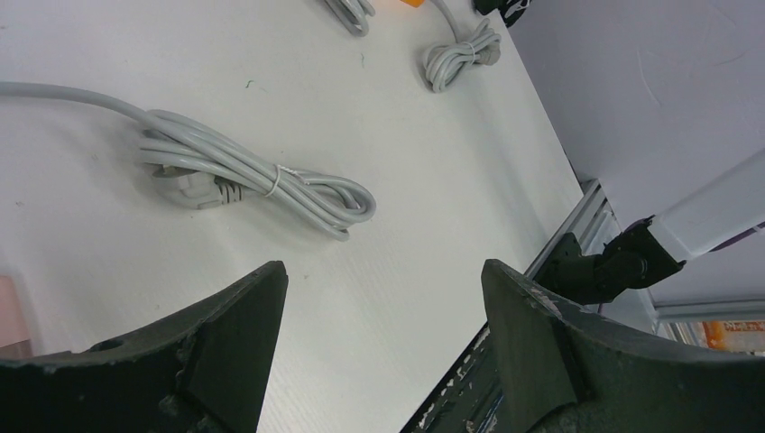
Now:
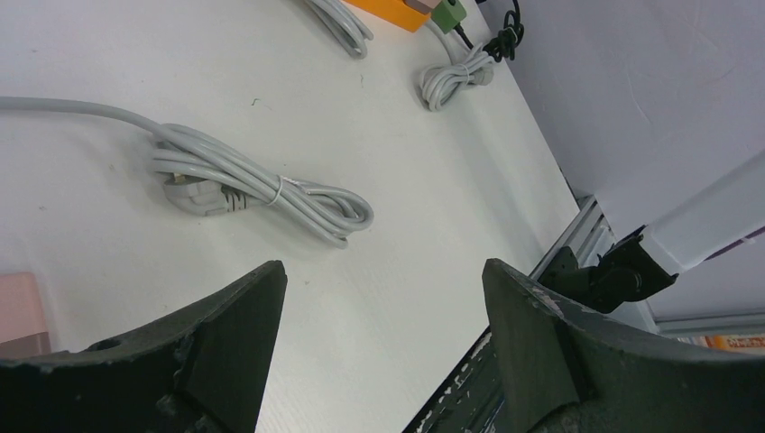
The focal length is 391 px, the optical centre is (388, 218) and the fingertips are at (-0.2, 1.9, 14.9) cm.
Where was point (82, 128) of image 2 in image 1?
[60, 115]
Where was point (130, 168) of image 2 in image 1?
[115, 158]
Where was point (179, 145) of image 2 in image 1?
[167, 134]
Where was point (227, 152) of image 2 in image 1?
[220, 141]
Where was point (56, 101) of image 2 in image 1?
[29, 85]
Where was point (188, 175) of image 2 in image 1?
[178, 167]
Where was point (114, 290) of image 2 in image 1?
[102, 290]
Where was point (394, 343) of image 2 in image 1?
[396, 337]
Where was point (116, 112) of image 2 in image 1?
[97, 98]
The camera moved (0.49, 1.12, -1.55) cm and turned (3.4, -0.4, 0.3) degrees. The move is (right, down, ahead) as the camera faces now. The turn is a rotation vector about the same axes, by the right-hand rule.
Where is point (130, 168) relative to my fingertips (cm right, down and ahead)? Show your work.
Match in image 1: (115, 158)
Lens distortion: small
Corrected for the turn = (115, 158) rotated by (-3.4, 0.4, -0.3) degrees = (121, 183)
Disparity in y = 183 − 168 = 15 px
Pixels from centre = 183 − 218 = -35 px
Depth = (focal length × move down − pixels from centre × move ahead) / disparity = (391 × 1.12 − (-35) × (-1.55)) / 15 = (437.92 − 54.25) / 15 = 383.67 / 15 = 25.6 cm
Right of the camera ≈ -17.1 cm
Down from the camera ≈ -3.3 cm
Offset = (right, down, depth) − fingertips = (-17.1, -3.3, 25.6) − (-0.2, 1.9, 14.9) = (-16.9, -5.2, 10.7) cm
Between the fingers? no
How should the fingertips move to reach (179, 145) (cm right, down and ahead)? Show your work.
Match in image 1: (167, 134)
Lens distortion: small
Corrected for the turn = (167, 134) rotated by (-3.4, 0.4, -0.3) degrees = (173, 159)
Disparity in y = 159 − 145 = 14 px
Pixels from centre = 159 − 218 = -59 px
Depth = (focal length × move down − pixels from centre × move ahead) / disparity = (391 × 1.12 − (-59) × (-1.55)) / 14 = (437.92 − 91.45) / 14 = 346.47 / 14 = 24.7 cm
Right of the camera ≈ -13.4 cm
Down from the camera ≈ -4.6 cm
Offset = (right, down, depth) − fingertips = (-13.4, -4.6, 24.7) − (-0.2, 1.9, 14.9) = (-13.2, -6.5, 9.8) cm
Between the fingers? no
